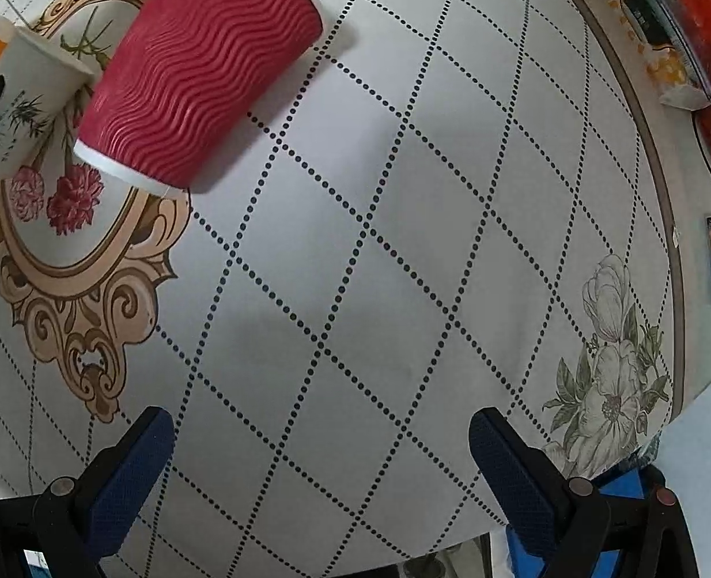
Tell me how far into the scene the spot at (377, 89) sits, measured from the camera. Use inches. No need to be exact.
7 in
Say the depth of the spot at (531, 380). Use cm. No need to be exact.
19 cm
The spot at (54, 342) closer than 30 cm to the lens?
yes
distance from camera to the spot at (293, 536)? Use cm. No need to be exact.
17 cm
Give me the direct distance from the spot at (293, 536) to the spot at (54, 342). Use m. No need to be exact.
0.19 m
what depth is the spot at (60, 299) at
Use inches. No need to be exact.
6 in
